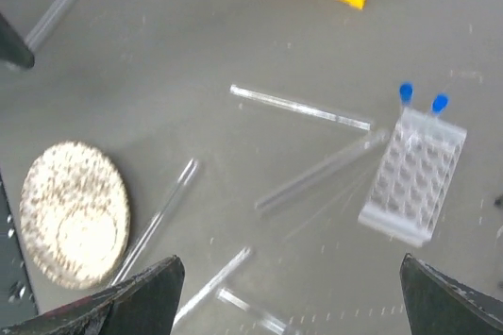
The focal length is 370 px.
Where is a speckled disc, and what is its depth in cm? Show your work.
Position in the image: (73, 203)
Opposite edges: (21, 215), (128, 215)
Span in the image = 128 - 21 = 107 px
Actual span ≈ 11.8 cm
Distance = focal length × actual span / span in the image = 370 × 11.8 / 107 = 40.8 cm
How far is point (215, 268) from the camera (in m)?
0.398
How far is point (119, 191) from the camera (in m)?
0.410
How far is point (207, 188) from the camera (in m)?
0.422
